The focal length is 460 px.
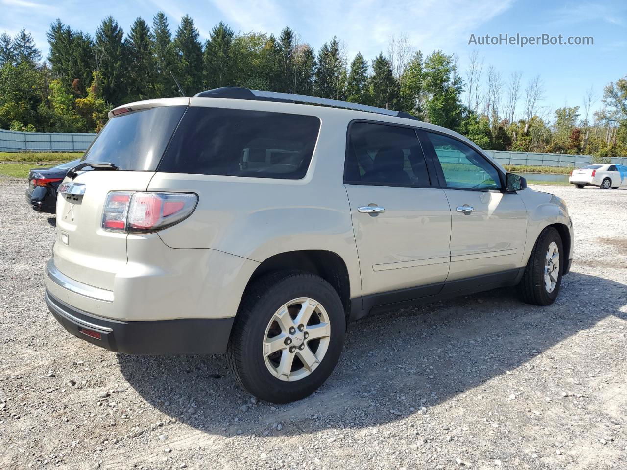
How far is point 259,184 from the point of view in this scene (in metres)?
2.71

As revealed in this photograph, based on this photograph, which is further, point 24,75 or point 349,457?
point 24,75

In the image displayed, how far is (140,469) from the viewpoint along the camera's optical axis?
2246 millimetres

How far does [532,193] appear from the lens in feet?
15.7

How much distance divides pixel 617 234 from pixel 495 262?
7.47 m

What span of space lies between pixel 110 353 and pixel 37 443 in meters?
1.12

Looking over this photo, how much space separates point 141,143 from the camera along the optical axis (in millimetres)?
2662

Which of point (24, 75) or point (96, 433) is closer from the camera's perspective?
point (96, 433)

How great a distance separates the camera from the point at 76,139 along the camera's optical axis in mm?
35656

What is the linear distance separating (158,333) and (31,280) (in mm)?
3637

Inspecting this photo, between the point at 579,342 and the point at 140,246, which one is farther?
the point at 579,342

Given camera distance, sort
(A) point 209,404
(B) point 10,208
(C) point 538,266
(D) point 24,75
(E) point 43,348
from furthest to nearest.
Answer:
(D) point 24,75
(B) point 10,208
(C) point 538,266
(E) point 43,348
(A) point 209,404

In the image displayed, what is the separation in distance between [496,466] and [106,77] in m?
69.2

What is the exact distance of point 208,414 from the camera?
2766 millimetres

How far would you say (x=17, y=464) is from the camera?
2254mm

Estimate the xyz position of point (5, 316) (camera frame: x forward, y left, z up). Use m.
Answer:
(4.16, 2.77, -0.73)

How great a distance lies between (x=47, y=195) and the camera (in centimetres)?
845

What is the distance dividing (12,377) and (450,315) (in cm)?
372

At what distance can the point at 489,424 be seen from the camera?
2.71m

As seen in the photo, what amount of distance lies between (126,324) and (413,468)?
1.63 meters

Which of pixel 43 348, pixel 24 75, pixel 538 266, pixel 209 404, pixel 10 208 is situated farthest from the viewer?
pixel 24 75

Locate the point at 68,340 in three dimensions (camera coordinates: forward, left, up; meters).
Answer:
(3.71, 1.96, -0.84)

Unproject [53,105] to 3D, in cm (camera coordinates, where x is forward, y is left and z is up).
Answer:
(4969, 2785, 1383)
